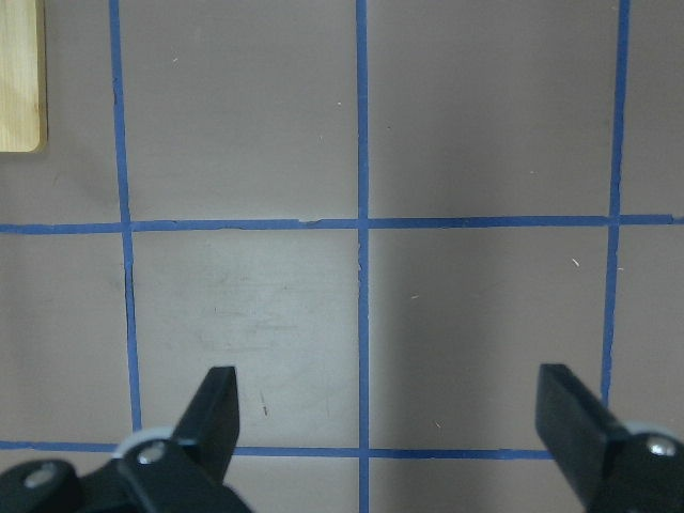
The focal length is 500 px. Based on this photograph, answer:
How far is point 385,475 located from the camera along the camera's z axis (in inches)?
20.33

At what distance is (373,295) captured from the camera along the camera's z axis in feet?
1.630

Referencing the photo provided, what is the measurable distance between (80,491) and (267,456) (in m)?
0.459

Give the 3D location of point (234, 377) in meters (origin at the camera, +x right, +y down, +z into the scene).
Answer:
(-0.033, 0.035, 0.141)

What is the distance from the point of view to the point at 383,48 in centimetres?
47.1

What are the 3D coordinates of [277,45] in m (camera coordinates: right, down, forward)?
(-0.070, -0.200, 0.477)

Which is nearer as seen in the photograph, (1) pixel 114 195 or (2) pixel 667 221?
(2) pixel 667 221

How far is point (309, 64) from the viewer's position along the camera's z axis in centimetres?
47.7

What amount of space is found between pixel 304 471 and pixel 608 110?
18.33 inches

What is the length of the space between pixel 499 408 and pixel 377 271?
0.184 m

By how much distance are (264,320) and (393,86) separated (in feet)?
0.860

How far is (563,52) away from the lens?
46.1 cm

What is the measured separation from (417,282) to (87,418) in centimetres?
37.8

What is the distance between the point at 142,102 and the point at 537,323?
0.443 metres

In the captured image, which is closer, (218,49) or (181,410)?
(218,49)

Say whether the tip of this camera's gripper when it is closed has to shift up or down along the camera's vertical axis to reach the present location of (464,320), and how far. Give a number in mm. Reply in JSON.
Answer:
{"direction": "down", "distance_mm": 25}

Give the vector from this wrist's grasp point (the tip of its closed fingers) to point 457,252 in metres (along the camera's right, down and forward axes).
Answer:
(0.093, -0.041, 0.328)

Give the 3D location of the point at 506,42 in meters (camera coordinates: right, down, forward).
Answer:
(0.144, -0.198, 0.463)

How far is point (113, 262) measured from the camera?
510mm

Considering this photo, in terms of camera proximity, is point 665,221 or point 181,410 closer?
point 665,221

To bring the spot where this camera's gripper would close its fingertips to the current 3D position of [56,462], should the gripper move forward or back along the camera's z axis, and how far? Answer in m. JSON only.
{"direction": "back", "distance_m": 0.060}

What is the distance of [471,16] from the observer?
1.519 ft

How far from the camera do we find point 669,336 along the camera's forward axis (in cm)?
48.1

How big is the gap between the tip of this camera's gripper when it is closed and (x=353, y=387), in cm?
36.2

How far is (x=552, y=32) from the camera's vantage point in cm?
46.0
